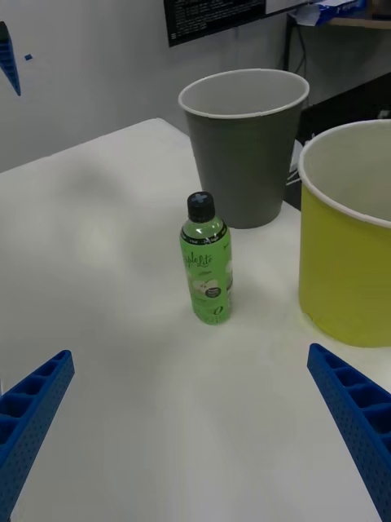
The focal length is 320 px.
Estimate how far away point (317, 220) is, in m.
0.33
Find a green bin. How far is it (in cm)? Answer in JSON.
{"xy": [350, 236], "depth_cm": 29.4}
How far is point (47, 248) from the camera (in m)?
0.65
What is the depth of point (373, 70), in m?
2.72
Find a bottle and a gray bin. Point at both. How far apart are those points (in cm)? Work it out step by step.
Bottle: pixel (206, 258), depth: about 38.0 cm
Gray bin: pixel (242, 143), depth: about 47.9 cm
Difference across the image: about 18.4 cm
Depth difference = 47.9 - 38.0 = 9.9 cm
Straight-line distance = sqrt(difference across the image^2 + depth difference^2) = sqrt(18.4^2 + 9.9^2) = 20.9 cm
